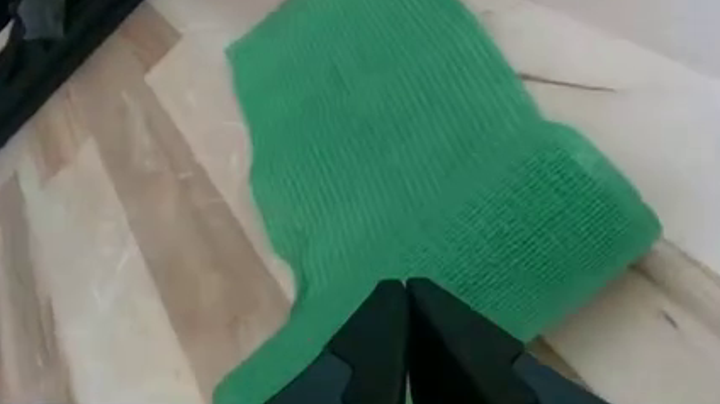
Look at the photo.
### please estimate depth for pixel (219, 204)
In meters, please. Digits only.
0.226

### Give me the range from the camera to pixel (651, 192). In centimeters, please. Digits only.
14.4

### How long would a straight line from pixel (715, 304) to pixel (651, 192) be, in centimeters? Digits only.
3.2

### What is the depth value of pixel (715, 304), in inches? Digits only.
4.9

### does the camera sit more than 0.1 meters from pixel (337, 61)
Yes.

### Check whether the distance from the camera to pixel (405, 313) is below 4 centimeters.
No.

